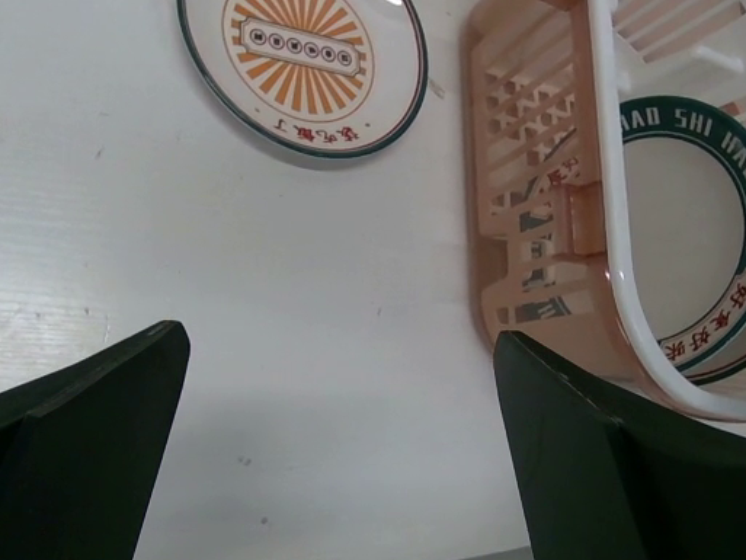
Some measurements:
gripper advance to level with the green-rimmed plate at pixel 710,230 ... 170 mm
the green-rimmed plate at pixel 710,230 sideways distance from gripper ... Right 227 mm
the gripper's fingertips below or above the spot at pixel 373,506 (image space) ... Above
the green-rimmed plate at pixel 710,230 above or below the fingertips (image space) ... Above
